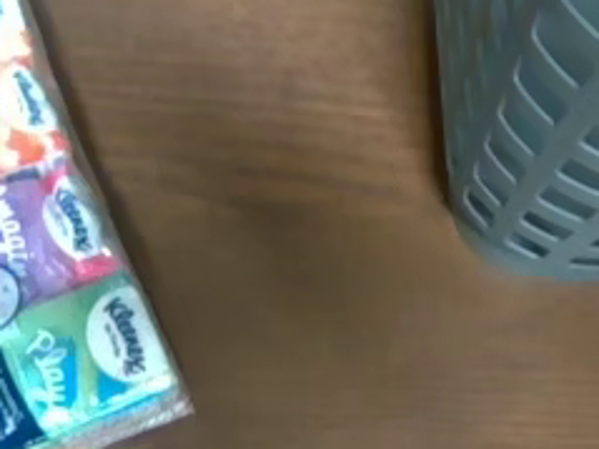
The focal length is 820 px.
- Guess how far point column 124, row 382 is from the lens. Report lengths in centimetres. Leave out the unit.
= 29.4
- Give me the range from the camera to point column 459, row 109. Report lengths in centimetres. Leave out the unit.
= 34.7
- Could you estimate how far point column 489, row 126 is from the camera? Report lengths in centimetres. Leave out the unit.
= 29.6
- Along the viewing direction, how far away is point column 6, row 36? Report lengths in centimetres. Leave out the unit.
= 34.3
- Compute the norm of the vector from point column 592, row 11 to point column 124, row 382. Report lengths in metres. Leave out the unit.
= 0.196
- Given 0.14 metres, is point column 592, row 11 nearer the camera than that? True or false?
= False.
